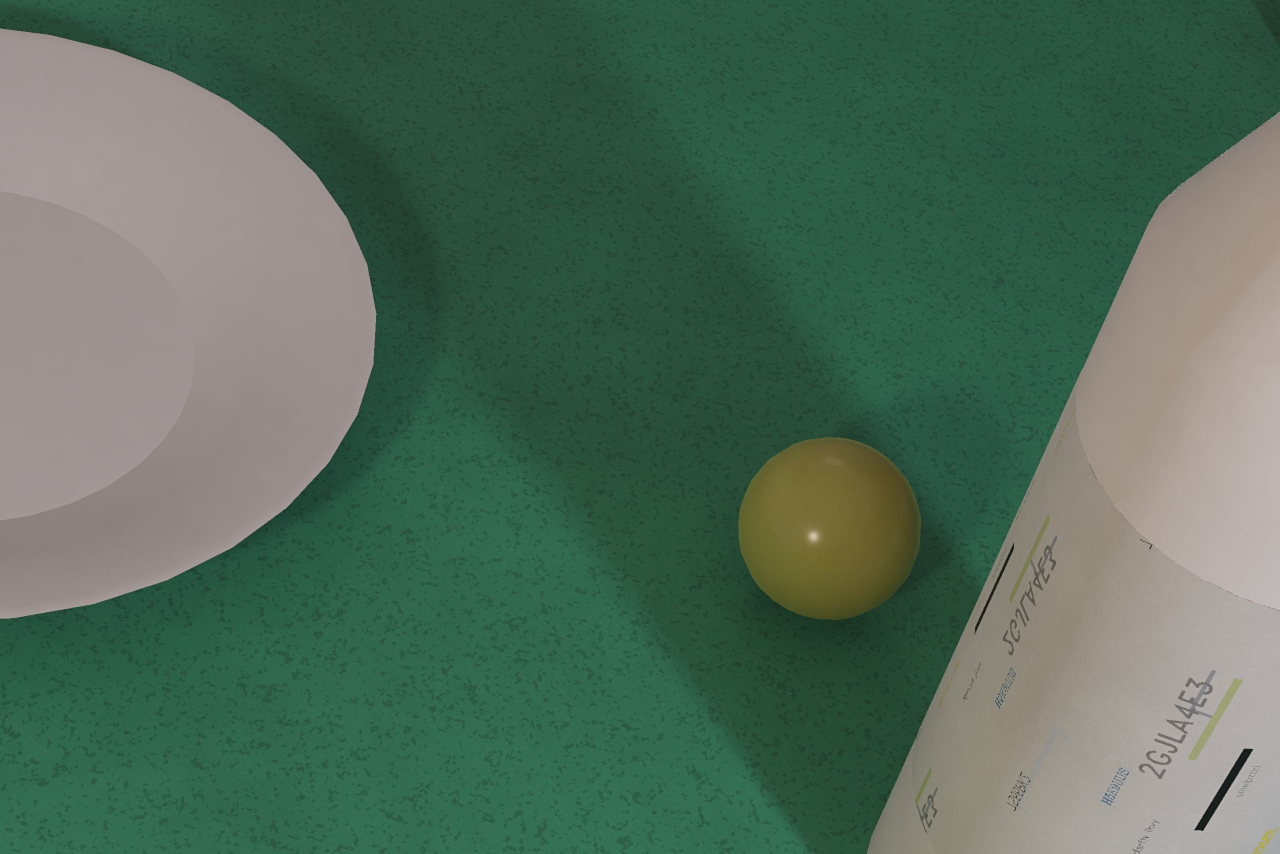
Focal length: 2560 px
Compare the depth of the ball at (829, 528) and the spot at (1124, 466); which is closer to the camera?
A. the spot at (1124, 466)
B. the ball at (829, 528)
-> A. the spot at (1124, 466)
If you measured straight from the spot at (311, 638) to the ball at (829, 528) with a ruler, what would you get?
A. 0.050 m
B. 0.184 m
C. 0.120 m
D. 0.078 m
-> C. 0.120 m
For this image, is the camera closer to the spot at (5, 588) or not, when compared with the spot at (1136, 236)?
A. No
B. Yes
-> B. Yes
